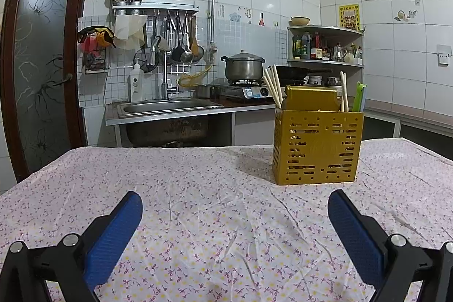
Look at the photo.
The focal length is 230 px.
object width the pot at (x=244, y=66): 22.9 cm
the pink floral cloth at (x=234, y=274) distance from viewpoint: 19.0 cm
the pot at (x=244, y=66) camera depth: 135.2 cm
